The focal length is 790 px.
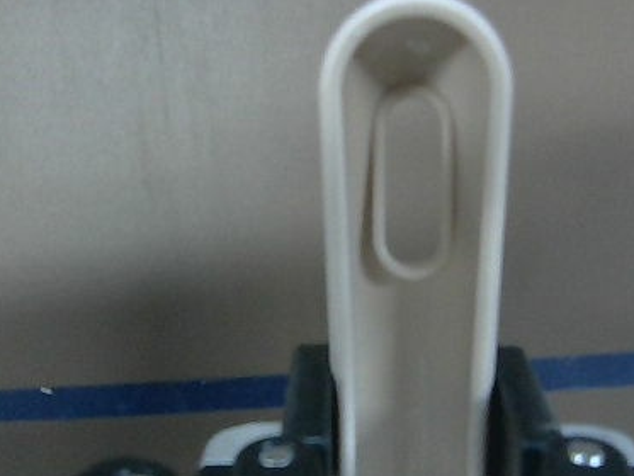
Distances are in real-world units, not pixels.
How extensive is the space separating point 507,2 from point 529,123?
0.035m

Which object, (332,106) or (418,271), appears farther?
(418,271)

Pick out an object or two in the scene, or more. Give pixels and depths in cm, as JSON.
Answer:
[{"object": "dustpan handle", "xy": [413, 145], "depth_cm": 22.5}]

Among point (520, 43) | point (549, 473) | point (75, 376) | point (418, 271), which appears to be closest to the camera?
point (549, 473)

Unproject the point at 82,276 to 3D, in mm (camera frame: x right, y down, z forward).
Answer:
(-70, 11, 239)

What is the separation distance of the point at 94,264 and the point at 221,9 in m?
0.084

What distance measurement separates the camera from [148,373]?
0.783 ft

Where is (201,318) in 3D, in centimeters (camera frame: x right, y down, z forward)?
(-3.4, 2.4, 23.5)

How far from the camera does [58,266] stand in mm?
239

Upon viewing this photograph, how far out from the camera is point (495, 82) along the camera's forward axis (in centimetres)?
15.7

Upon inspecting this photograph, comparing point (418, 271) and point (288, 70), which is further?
point (288, 70)

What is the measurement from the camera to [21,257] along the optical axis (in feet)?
0.789

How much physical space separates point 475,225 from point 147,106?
11.7 cm

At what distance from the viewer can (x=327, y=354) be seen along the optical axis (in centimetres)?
14.6

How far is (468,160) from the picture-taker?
0.164 metres

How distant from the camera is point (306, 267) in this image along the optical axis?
230 millimetres

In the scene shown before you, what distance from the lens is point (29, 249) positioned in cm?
24.0

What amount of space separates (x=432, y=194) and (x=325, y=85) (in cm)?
9.3
